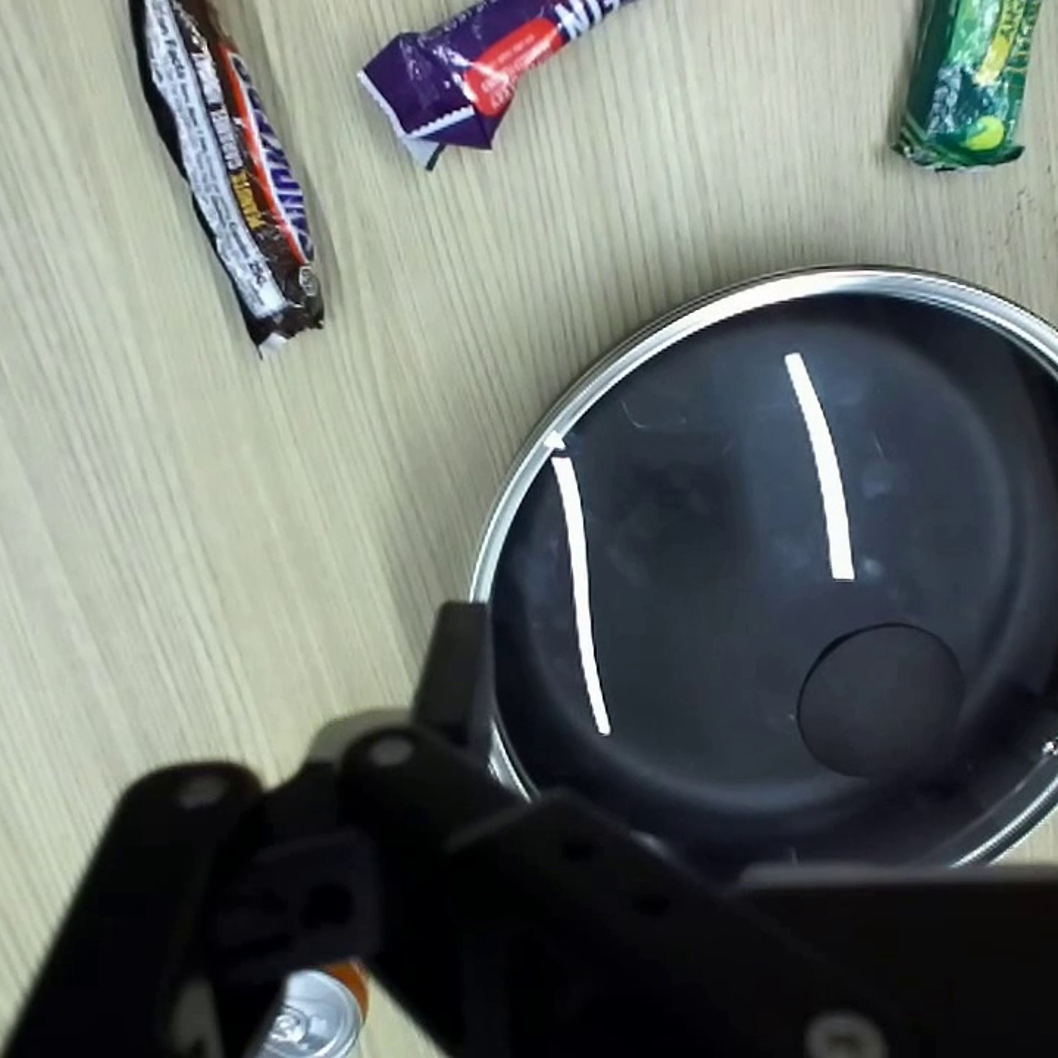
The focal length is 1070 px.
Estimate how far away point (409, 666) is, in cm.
46.1
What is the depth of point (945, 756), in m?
0.494
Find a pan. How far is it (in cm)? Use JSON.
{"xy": [833, 479], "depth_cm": 45.9}
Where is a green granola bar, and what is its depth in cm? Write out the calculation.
Pixel: (997, 56)
Endpoints: (911, 75), (1024, 89)
Size in the image = √((1024 − 911)² + (89 − 75)²) = 114 px
Real size ≈ 4.1 cm
Distance from the camera = focal length × real size ÷ size in the image = 1070 × 4.1 ÷ 114 = 38.5 cm
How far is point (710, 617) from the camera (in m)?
0.469
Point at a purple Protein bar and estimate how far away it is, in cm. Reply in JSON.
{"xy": [441, 75], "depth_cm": 35.9}
